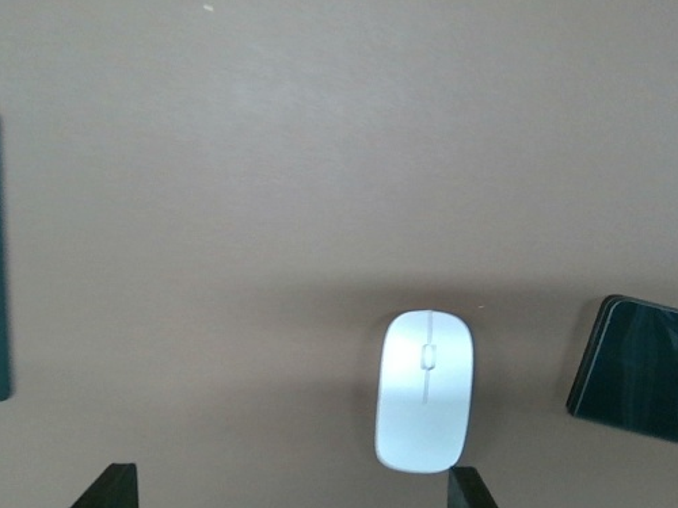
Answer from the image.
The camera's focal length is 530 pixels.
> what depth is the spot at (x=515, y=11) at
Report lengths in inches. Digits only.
12.7
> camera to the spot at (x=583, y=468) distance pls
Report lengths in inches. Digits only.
14.1
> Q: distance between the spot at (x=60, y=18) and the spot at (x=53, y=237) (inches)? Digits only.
5.6
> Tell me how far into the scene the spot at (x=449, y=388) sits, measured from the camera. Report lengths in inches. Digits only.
13.2
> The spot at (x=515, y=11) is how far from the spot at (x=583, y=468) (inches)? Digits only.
11.9
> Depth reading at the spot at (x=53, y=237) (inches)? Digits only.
14.0
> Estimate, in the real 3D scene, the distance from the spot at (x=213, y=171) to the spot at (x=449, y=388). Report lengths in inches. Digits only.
8.2
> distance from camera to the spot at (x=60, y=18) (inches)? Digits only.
13.3
